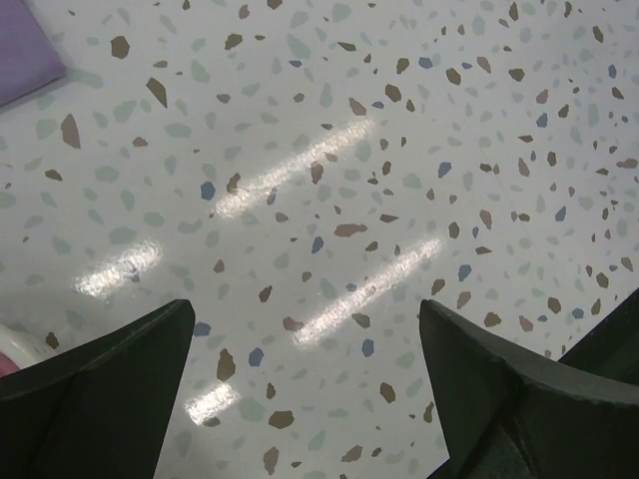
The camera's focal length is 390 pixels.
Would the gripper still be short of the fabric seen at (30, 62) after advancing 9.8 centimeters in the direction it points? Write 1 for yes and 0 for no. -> 1
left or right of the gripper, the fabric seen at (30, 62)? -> Left
